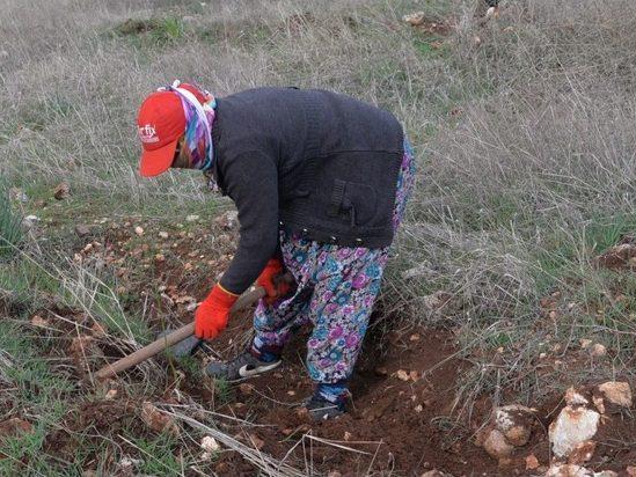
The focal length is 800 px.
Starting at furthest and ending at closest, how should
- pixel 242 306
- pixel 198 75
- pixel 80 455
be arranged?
1. pixel 198 75
2. pixel 242 306
3. pixel 80 455

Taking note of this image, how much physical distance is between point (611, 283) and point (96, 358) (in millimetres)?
1742

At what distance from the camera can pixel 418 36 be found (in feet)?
19.3

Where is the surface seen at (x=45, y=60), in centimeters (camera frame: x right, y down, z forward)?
(-218, -143, 641)

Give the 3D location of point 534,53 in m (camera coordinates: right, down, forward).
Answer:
(1.32, -1.12, 4.87)

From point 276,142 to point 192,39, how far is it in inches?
202

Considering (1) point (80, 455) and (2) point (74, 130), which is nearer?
(1) point (80, 455)

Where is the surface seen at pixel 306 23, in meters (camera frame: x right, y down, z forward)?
(-0.09, -1.68, 6.25)

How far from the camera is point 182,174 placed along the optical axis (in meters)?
4.26

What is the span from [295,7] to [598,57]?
3078mm

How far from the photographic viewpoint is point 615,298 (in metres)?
2.63

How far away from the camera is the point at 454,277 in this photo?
9.61 feet

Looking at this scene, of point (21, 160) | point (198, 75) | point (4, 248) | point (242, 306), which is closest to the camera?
point (242, 306)

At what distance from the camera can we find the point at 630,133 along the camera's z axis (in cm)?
359

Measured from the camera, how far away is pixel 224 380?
2.85 m

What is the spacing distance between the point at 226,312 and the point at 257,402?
560mm

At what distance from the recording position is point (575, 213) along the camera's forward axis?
10.5 ft

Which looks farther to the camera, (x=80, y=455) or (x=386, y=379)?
(x=386, y=379)

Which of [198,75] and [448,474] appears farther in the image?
[198,75]

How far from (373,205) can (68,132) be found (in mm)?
2953

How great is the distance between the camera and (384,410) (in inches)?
107

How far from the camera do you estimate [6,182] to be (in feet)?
12.8

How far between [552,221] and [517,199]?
217mm
